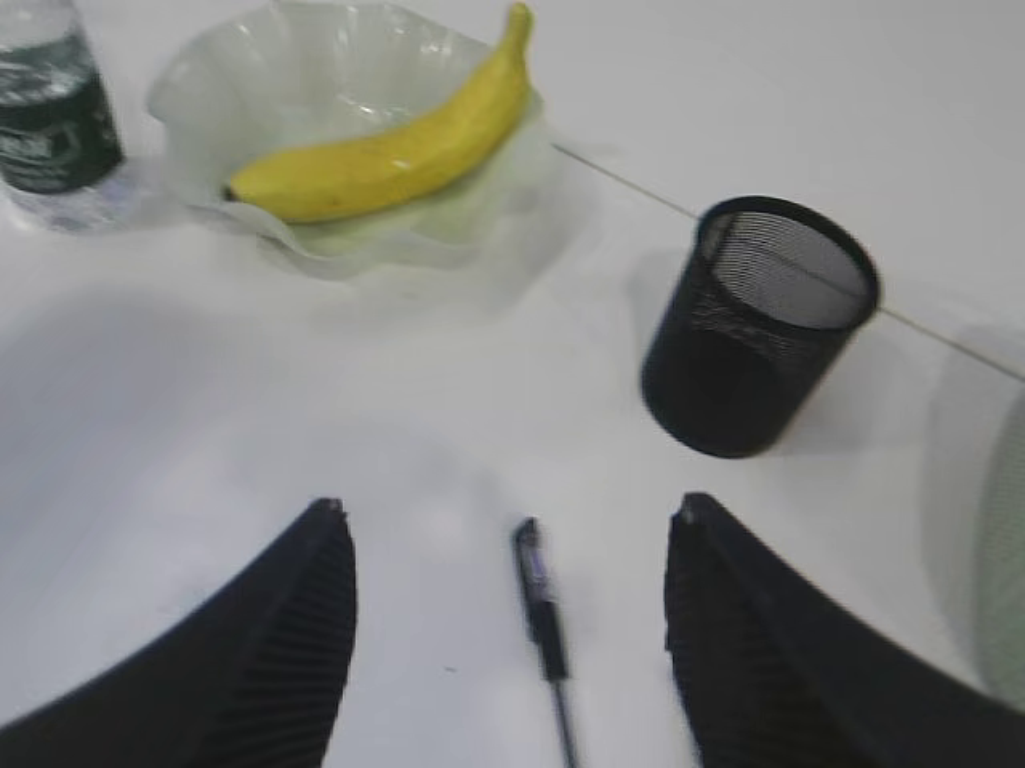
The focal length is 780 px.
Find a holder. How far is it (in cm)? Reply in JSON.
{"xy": [761, 328], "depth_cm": 32.7}
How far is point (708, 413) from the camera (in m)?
0.381
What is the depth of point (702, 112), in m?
0.593
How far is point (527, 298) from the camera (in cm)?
45.1
